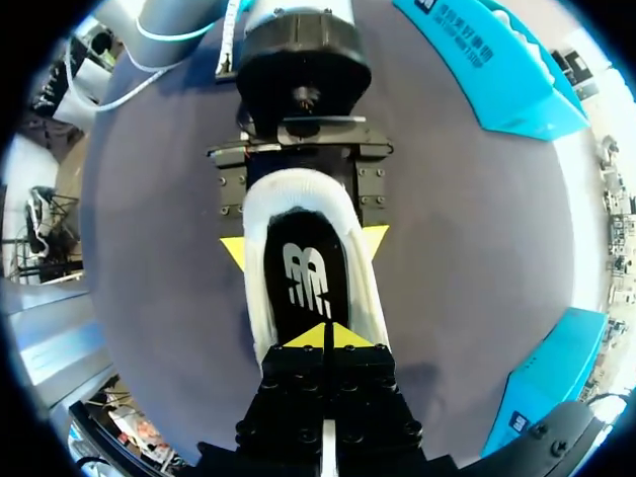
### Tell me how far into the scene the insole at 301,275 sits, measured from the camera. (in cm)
15.2 cm

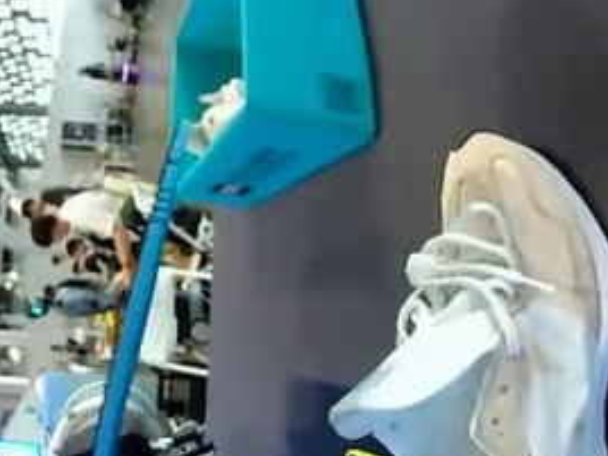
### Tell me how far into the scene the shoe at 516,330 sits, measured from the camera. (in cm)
19.9 cm

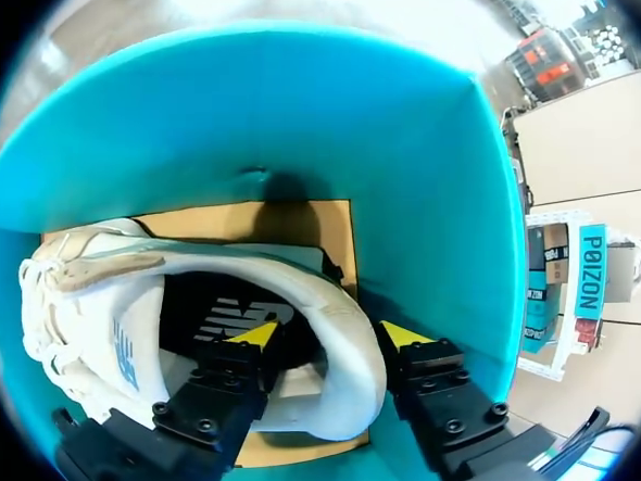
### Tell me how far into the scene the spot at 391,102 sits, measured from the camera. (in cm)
6.6 cm

